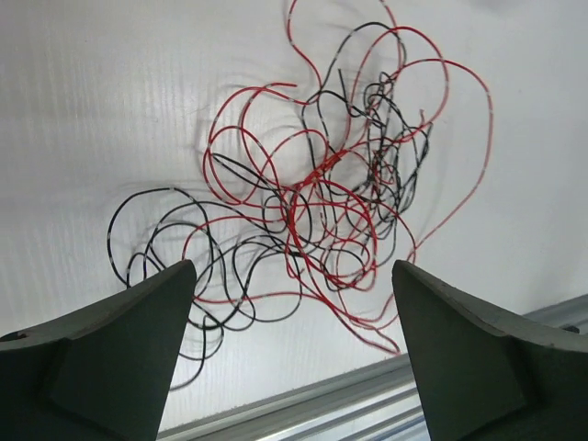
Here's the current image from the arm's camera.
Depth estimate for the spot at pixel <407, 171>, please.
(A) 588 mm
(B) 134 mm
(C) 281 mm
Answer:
C
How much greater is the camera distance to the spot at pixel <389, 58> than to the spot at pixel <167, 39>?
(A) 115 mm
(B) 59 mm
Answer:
B
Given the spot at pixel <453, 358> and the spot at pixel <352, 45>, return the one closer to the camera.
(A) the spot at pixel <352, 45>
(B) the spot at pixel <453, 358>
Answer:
B
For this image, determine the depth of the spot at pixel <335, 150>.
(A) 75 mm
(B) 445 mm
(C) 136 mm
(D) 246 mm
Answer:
D
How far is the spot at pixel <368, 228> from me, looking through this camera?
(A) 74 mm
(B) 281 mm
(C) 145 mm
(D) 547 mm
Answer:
B
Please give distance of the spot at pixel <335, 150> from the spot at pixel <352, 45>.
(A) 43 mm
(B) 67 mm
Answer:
B
